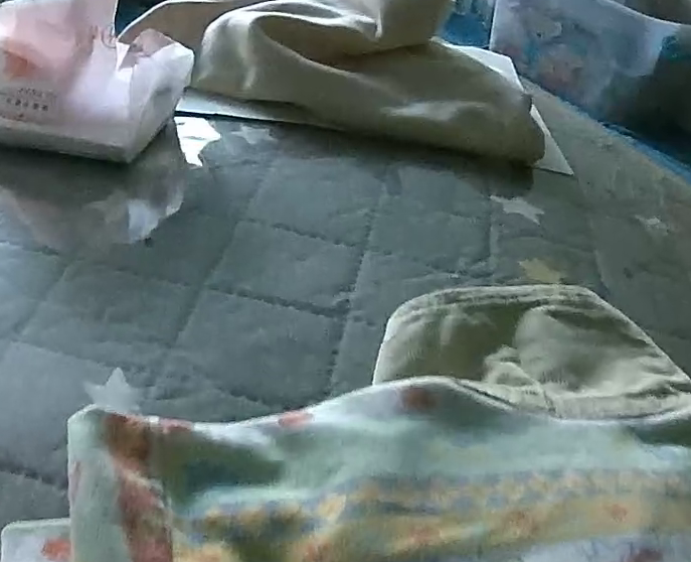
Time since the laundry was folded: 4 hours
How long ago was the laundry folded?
4 hours
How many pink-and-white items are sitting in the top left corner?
One
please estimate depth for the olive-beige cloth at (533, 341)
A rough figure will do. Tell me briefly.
Estimated at 260 millimetres.
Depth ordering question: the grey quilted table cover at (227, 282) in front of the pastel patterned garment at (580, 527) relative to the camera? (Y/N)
N
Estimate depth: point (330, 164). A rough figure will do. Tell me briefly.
385 millimetres from the camera.
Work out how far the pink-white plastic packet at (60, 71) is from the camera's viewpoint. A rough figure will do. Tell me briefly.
That's 337 millimetres.
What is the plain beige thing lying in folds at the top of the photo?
A piece of cloth
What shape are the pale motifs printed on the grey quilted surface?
Stars
